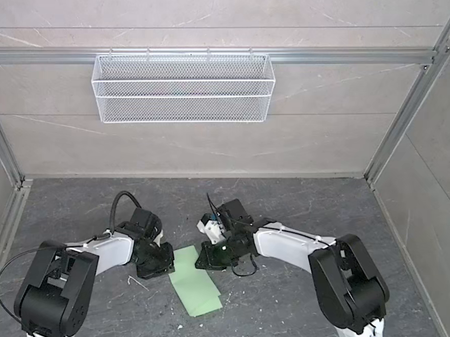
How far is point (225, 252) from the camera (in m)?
0.89
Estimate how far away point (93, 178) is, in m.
1.24
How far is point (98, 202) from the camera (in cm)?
117.2
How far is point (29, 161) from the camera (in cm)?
122.9
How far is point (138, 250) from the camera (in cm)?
77.6
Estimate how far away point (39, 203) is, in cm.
116.9
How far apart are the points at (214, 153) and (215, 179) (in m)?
0.09
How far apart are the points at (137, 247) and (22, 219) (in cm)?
52.7
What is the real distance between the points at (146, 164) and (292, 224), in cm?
50.3
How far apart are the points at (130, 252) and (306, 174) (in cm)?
78.0
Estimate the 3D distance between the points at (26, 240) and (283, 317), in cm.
74.3
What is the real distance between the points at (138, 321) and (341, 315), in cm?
50.3
